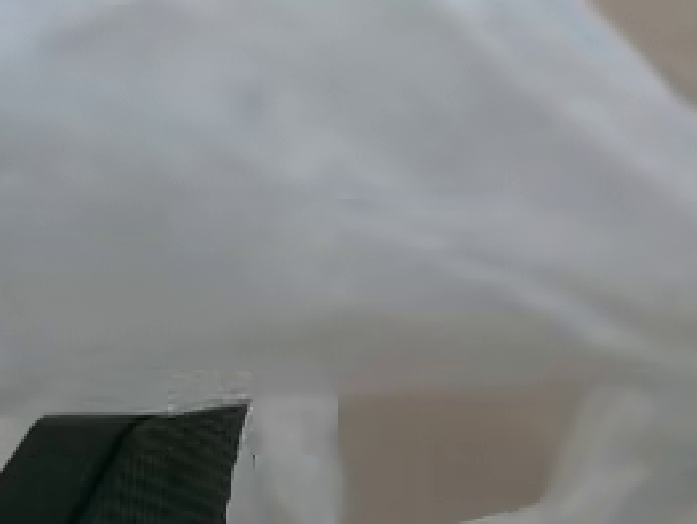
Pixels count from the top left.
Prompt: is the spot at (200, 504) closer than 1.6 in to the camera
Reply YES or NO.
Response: NO

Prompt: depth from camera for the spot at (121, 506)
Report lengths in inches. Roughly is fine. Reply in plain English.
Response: Measured from the camera, the spot at (121, 506) is 3 in away.

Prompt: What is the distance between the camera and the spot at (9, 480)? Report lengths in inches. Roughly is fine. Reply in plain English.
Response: Looking through the camera, the spot at (9, 480) is about 3 in away.

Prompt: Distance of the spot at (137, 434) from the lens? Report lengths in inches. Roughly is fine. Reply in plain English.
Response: The range from the camera to the spot at (137, 434) is 3 in.

